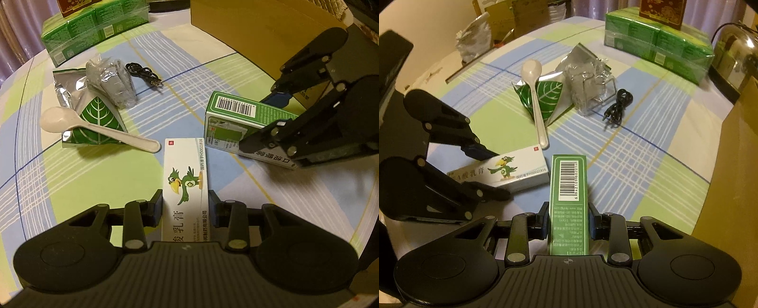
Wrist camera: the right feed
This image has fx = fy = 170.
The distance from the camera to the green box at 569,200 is 12.2 cm.
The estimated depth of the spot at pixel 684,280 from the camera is 3.9 cm.
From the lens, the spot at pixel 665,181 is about 19.7 cm away.
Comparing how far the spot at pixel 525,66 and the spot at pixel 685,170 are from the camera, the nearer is the spot at pixel 685,170.
